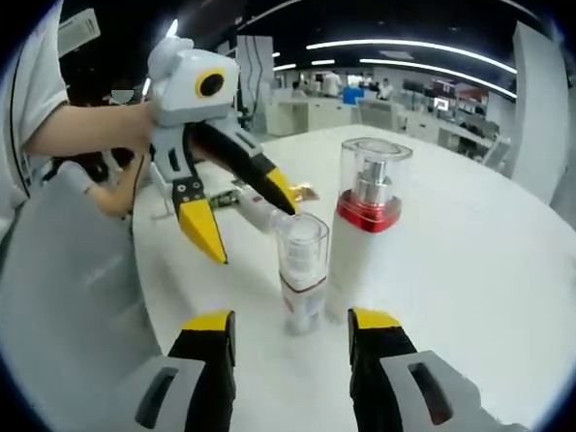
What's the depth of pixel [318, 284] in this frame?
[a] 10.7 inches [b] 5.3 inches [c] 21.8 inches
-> b
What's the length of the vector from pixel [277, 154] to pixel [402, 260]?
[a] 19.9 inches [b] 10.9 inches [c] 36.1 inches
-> a
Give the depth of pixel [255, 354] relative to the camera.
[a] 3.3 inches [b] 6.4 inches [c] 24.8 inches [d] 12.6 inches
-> b
